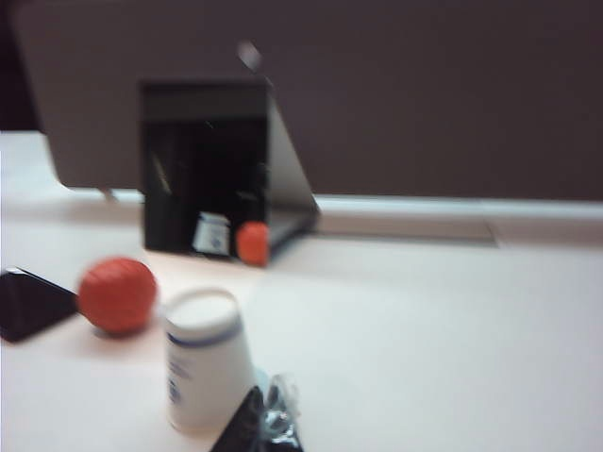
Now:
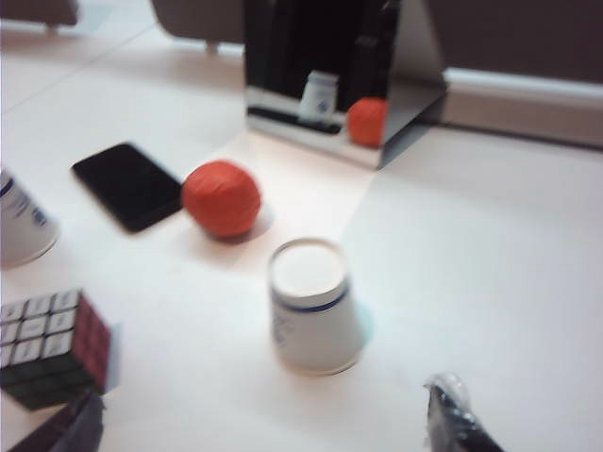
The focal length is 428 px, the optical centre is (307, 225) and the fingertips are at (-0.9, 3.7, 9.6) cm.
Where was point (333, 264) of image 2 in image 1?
[226, 304]
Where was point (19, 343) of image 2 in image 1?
out of view
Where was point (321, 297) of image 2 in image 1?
[214, 327]
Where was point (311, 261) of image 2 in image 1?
[206, 305]
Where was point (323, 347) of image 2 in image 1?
[218, 394]
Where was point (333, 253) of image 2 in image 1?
[226, 298]
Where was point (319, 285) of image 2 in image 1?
[213, 318]
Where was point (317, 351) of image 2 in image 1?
[213, 400]
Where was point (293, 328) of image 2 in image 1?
[189, 373]
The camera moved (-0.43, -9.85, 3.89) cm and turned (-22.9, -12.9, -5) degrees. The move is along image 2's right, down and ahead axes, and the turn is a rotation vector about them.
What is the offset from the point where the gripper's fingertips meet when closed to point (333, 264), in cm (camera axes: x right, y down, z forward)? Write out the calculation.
Same point in image 1: (226, 304)
Lens distortion: small
Without the rotation = (226, 304) rotated by (22.9, 12.9, 5) degrees = (325, 127)
Disparity in y = 127 − 264 = -137 px
Pixels from centre = 127 − 225 = -98 px
Depth = (focal length × move down − pixels from centre × move ahead) / disparity = (428 × (-9.85) − (-98) × 3.89) / (-137) = (-4215.8 − (-381.22)) / (-137) = -3834.58 / (-137) = 28.0 cm
Right of the camera = (x − centre x) × depth / focal length = (333 − 307) × 28.0 / 428 = 1.7 cm
Down from the camera = (y − centre y) × depth / focal length = (264 − 225) × 28.0 / 428 = 2.6 cm
From the fingertips = (right, down, depth) − fingertips = (1.7, 2.6, 28.0) − (-0.9, 3.7, 9.6) = (2.6, -1.1, 18.4) cm
Between the fingers? no
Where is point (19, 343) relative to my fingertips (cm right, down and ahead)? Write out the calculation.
Same point in image 1: out of view, so can't triangulate
Depth ≈ 28.8 cm
Right of the camera = (x − centre x) × depth / focal length = (19 − 307) × 28.8 / 428 = -19.4 cm
Down from the camera = (y − centre y) × depth / focal length = (343 − 225) × 28.8 / 428 = 7.9 cm
From the fingertips = (right, down, depth) − fingertips = (-19.4, 7.9, 28.8) − (-0.9, 3.7, 9.6) = (-18.5, 4.2, 19.2) cm
Between the fingers? no
